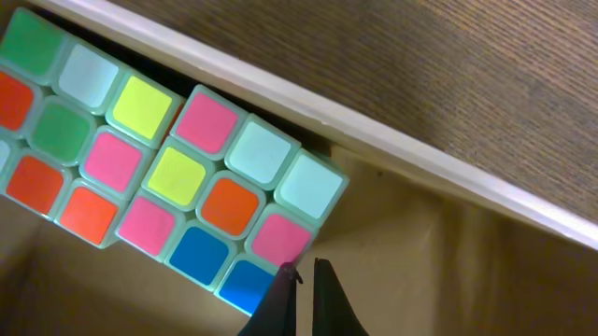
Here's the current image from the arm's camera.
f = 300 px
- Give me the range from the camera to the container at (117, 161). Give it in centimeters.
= 9.6
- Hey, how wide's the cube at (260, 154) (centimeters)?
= 1.8
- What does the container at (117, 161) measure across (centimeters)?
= 1.9
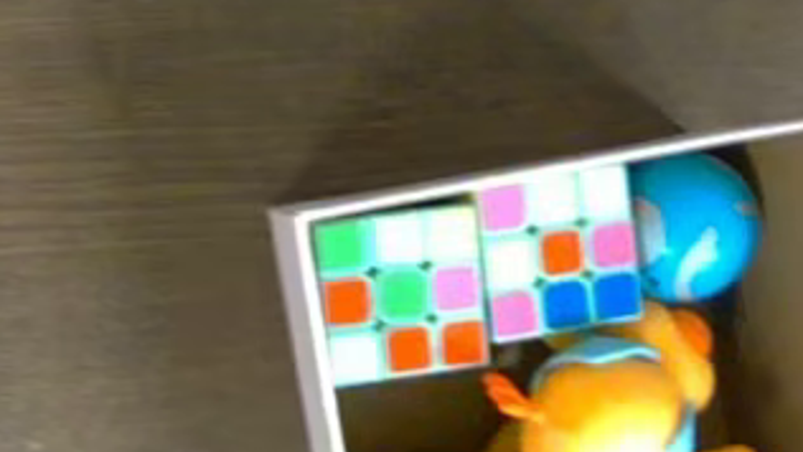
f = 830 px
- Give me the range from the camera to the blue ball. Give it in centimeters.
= 29.3
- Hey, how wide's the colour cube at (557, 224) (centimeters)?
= 5.4
